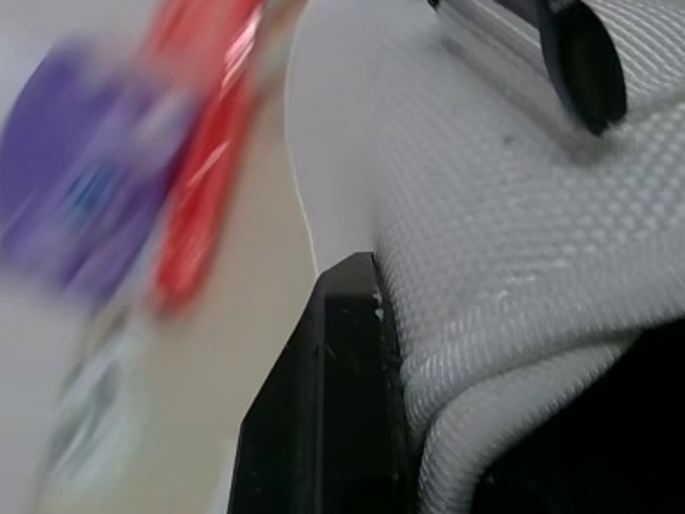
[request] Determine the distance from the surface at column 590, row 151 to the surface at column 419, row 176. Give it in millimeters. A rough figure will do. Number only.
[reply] 21
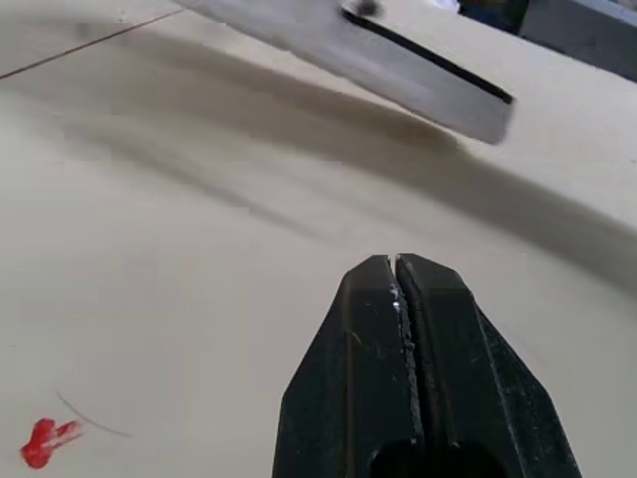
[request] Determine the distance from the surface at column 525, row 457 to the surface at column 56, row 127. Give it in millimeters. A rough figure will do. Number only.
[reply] 226
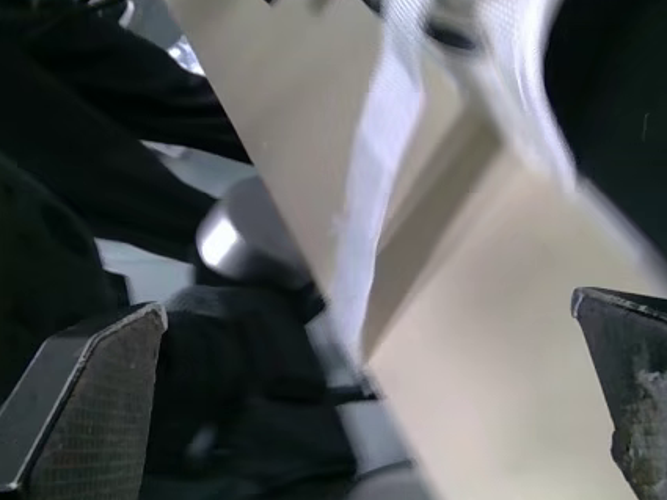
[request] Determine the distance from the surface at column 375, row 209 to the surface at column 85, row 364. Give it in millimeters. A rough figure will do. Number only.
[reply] 153
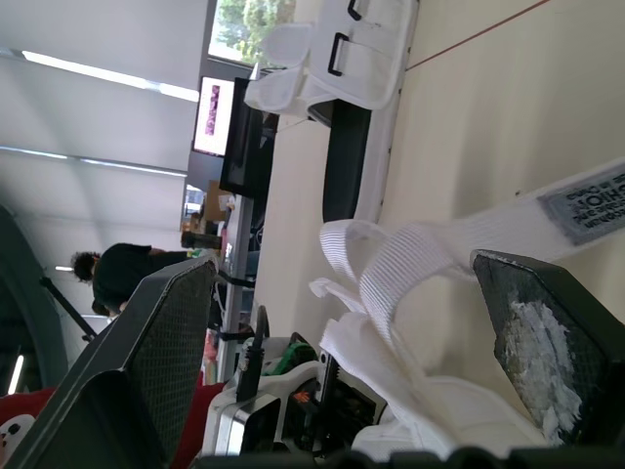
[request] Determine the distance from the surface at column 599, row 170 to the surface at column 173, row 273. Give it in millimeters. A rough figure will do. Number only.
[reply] 149
